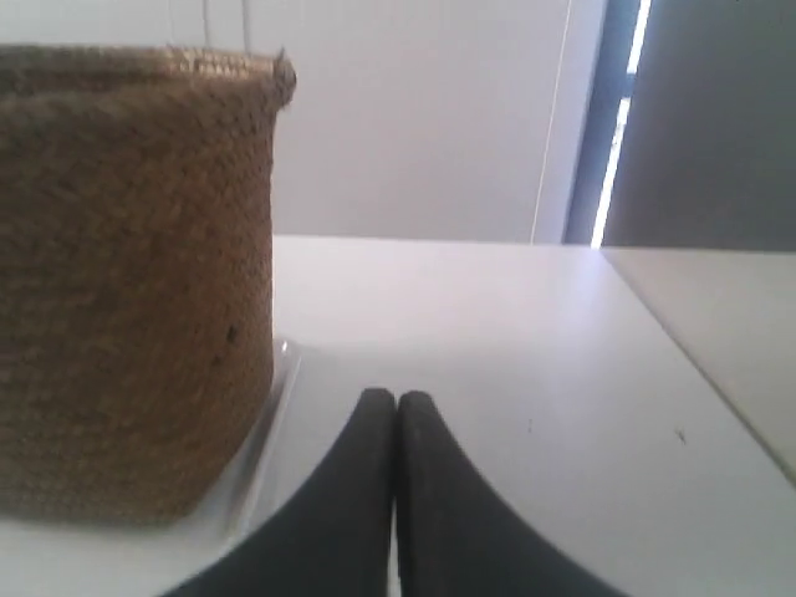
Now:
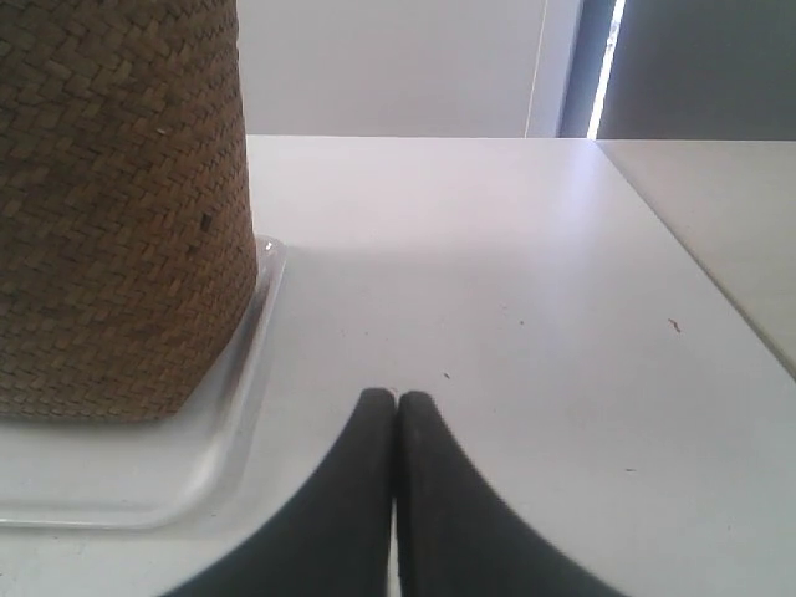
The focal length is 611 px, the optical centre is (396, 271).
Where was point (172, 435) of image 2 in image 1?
[182, 538]
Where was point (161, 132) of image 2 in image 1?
[200, 260]
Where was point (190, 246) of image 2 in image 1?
[216, 357]
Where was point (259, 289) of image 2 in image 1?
[273, 390]
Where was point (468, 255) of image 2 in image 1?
[475, 361]
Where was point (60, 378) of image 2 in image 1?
[85, 479]
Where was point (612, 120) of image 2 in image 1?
[620, 221]
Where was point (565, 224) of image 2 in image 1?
[569, 332]
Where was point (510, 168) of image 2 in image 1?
[518, 272]
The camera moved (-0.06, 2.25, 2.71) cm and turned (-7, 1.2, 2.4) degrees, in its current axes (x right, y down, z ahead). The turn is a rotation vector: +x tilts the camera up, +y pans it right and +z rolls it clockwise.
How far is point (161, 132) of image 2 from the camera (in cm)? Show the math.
Same point in image 1: (200, 260)
Lens distortion: small
With the camera's turn undone = (200, 260) rotated by (7, -1.2, -2.4) degrees = (182, 193)
Shift in y = 193 - 132 = 61 px
Pixels from centre = 193 - 271 = -78 px
Depth = (focal length * move down - pixels from centre * move ahead) / shift = (611 * 2.25 - (-78) * 2.71) / 61 = (1374.75 - (-211.38)) / 61 = 1586.13 / 61 = 26.0 cm
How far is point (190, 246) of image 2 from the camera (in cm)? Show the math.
Same point in image 1: (216, 357)
Lens distortion: small
With the camera's turn undone = (216, 357) rotated by (7, -1.2, -2.4) degrees = (206, 290)
Shift in y = 290 - 246 = 44 px
Pixels from centre = 290 - 271 = 19 px
Depth = (focal length * move down - pixels from centre * move ahead) / shift = (611 * 2.25 - 19 * 2.71) / 44 = (1374.75 - 51.49) / 44 = 1323.26 / 44 = 30.1 cm
